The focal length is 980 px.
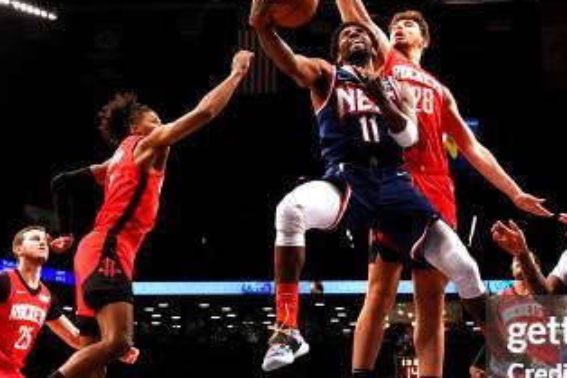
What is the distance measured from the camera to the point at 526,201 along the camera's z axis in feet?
18.0

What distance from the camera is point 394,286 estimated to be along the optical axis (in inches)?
207

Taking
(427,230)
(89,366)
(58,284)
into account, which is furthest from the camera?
(58,284)

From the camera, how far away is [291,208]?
4901mm

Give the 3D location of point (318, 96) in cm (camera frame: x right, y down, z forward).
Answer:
(19, -49, 520)

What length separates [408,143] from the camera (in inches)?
196

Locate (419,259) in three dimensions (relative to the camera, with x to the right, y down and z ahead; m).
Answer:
(0.72, 0.37, 5.15)

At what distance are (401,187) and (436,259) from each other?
417 mm

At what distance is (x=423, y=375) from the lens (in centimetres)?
529

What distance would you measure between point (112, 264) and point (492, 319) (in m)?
2.44

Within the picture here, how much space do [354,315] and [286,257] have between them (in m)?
24.4

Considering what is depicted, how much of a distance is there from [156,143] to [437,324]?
6.89 feet

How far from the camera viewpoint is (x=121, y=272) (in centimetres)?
609

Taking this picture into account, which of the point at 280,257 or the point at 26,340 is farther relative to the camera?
the point at 26,340

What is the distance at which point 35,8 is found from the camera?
738 inches

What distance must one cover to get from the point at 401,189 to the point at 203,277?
2254 centimetres

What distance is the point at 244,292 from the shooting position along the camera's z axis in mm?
26733

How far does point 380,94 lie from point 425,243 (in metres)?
0.80

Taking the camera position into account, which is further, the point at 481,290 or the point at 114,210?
the point at 114,210

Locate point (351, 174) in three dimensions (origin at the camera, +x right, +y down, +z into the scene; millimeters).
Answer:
(349, -74, 5041)

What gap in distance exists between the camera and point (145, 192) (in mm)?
6305

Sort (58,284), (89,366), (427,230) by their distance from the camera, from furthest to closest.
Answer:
(58,284) → (89,366) → (427,230)

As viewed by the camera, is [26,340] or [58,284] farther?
[58,284]
